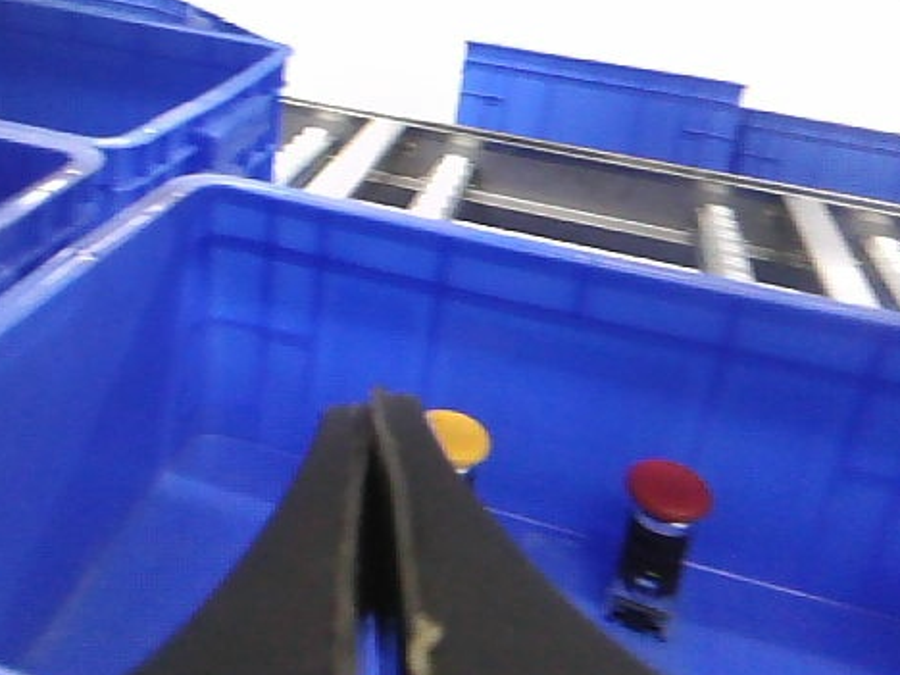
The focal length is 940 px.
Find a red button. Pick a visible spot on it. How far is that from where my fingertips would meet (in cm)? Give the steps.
Where the fingertips would meet: pixel (372, 470), depth ≈ 11.7 cm
Red button: pixel (664, 485), depth ≈ 41.7 cm
Forward = object depth − fingertip depth = 41.7 − 11.7 = 30.0 cm
Right of the fingertips ≈ 13.0 cm
Down from the fingertips ≈ 8.8 cm
Straight-line distance = √(forward² + right² + down²) = √(30.0² + 13.0² + 8.8²) = 33.9 cm
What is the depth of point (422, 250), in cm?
45.4
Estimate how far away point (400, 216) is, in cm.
46.1
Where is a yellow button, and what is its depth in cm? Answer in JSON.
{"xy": [464, 437], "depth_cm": 43.2}
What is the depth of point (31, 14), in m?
0.823
